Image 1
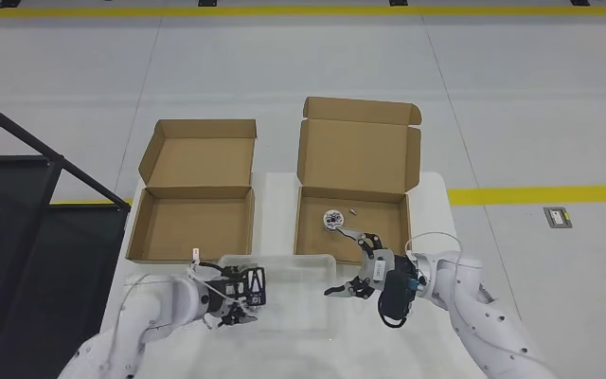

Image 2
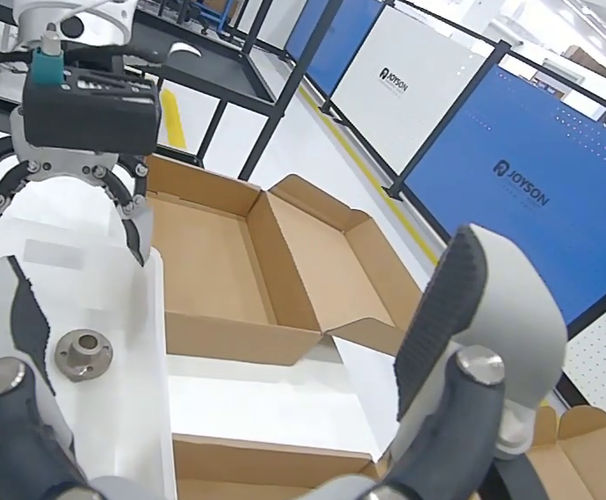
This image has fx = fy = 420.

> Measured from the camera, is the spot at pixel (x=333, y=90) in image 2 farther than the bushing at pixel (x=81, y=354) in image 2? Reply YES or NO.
YES
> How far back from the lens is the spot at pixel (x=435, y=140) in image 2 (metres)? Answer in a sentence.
From the lens, the spot at pixel (x=435, y=140) in image 2 is about 2.61 m away.
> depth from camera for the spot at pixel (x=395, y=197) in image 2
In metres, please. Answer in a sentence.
The spot at pixel (x=395, y=197) in image 2 lies at roughly 2.67 m from the camera.
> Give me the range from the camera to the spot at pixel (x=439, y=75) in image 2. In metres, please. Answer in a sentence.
As far as I can tell, the spot at pixel (x=439, y=75) in image 2 is 2.47 m from the camera.
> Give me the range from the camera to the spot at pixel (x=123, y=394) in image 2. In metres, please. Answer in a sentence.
In camera coordinates, the spot at pixel (x=123, y=394) in image 2 has a depth of 0.38 m.
